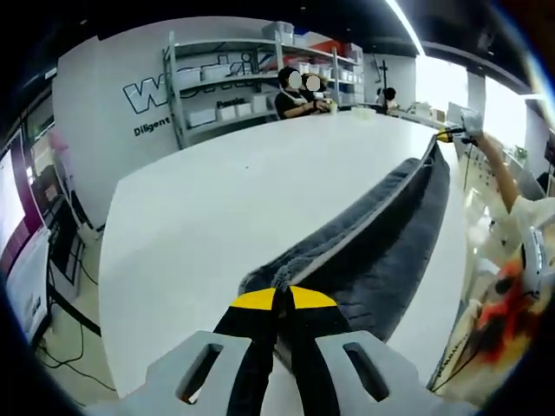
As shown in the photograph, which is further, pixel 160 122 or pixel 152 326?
pixel 160 122

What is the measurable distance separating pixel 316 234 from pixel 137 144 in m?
2.615

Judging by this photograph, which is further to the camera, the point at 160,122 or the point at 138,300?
the point at 160,122

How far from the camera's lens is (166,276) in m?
0.235

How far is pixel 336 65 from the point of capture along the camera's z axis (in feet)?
8.737

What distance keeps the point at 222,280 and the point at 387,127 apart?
1.281 metres

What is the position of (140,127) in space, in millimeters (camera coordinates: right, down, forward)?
(-1837, -1053, 1725)

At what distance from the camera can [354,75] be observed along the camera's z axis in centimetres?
325.1

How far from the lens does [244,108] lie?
92.05 inches

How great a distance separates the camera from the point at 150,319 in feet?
0.561

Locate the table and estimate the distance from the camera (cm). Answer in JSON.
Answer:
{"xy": [200, 217], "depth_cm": 35.9}

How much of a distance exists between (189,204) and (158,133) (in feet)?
7.635

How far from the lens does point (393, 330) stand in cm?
14.1

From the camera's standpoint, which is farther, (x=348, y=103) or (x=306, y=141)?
(x=348, y=103)

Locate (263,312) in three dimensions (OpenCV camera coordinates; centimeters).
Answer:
(-0.9, 5.4, 8.3)

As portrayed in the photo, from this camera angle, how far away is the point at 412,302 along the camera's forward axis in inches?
6.61

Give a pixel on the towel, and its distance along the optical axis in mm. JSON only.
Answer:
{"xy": [381, 234], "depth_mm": 239}

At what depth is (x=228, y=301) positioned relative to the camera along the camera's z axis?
206mm

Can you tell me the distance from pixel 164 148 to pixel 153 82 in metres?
0.987
